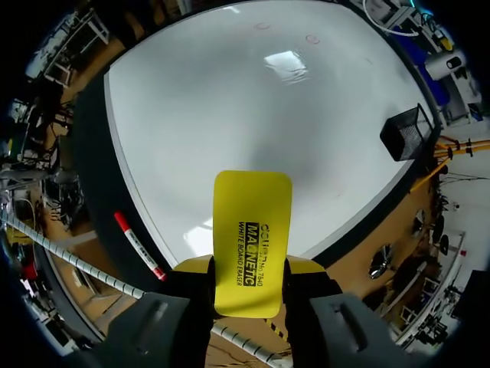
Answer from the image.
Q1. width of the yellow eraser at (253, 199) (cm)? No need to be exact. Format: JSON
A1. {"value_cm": 4}

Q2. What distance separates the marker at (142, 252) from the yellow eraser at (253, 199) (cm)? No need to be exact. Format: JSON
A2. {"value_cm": 23}

